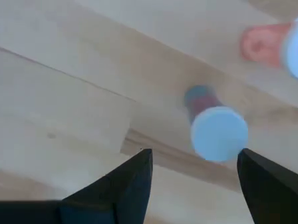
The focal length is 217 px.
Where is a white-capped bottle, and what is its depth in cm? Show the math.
Pixel: (216, 130)
Edges: (191, 127), (243, 117)
Span in the image = √((243 - 191)² + (127 - 117)²) = 53 px
Real span ≈ 2.4 cm
Depth = focal length × real span / span in the image = 217 × 2.4 / 53 = 9.8 cm
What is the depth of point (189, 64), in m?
0.149
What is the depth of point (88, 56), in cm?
14.2
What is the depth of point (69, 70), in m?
0.145
